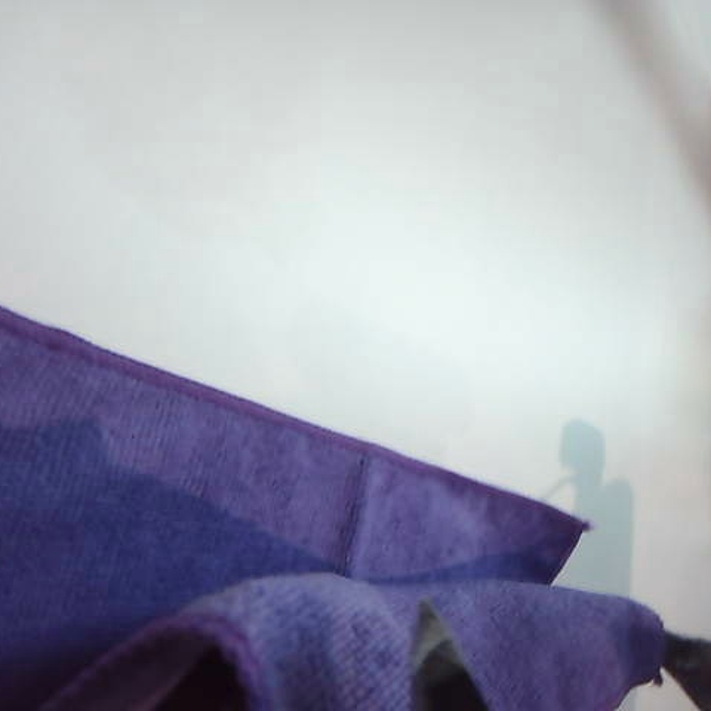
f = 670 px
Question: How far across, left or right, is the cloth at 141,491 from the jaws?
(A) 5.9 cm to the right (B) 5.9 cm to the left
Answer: B

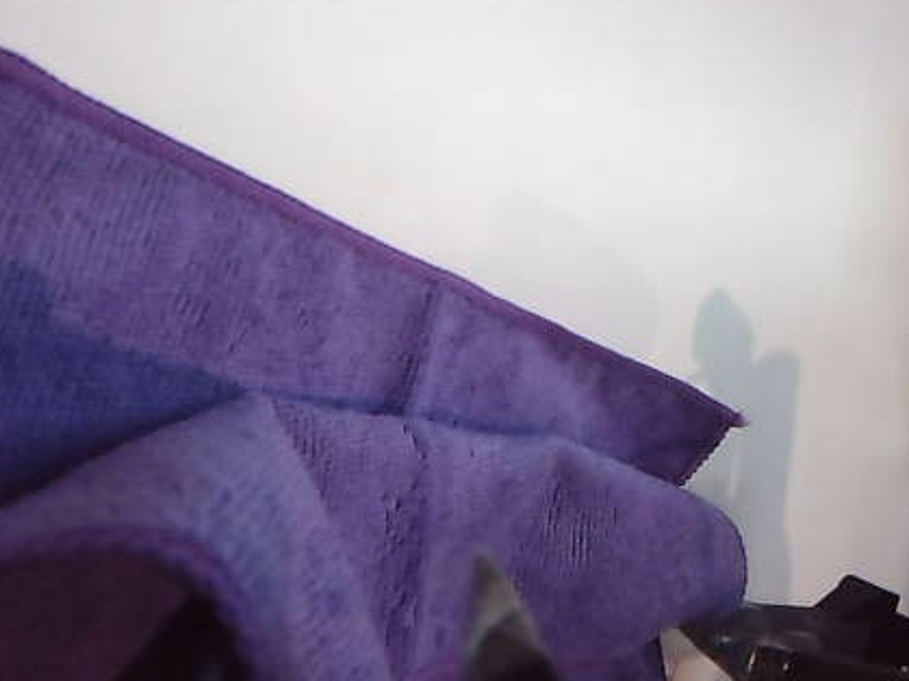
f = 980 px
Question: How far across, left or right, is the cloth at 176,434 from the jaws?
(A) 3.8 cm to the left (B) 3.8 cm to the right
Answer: A

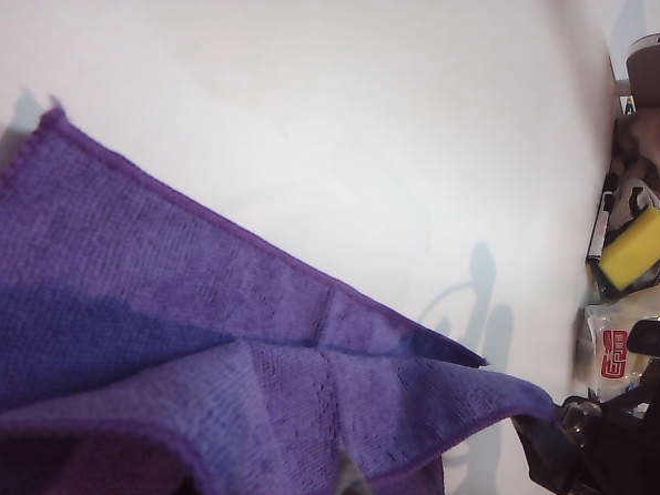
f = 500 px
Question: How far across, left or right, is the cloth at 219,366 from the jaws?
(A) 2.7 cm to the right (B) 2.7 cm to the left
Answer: B

